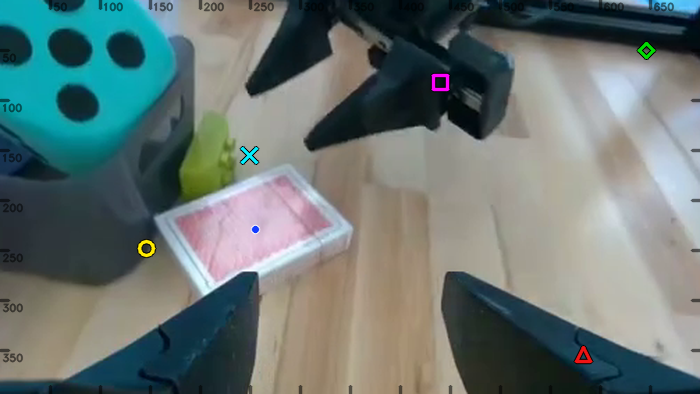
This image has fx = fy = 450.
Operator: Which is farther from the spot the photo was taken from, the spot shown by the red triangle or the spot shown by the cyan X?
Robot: the spot shown by the cyan X
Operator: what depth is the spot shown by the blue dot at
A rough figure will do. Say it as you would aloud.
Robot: two hundred forty-seven millimetres
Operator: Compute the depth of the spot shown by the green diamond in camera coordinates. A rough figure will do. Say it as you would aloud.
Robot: five hundred thirty-two millimetres
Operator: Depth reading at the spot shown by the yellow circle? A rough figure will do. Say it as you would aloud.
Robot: two hundred forty-five millimetres
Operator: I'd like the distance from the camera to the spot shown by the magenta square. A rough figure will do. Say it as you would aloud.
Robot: two hundred forty-four millimetres
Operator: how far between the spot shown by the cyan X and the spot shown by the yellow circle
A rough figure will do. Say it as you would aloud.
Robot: one hundred three millimetres
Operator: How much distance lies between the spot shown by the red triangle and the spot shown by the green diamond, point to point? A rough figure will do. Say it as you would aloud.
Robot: five hundred eighty-two millimetres
